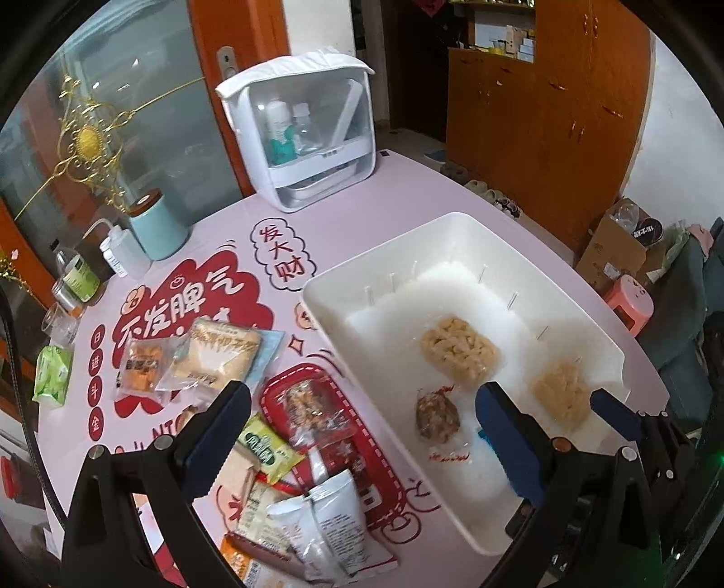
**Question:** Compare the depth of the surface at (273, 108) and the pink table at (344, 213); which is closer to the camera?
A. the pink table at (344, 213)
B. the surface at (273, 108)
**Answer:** B

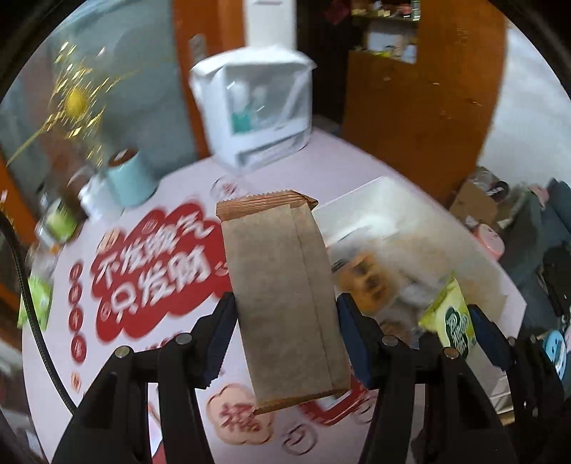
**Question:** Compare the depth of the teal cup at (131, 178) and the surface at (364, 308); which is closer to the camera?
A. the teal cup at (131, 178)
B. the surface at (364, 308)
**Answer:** B

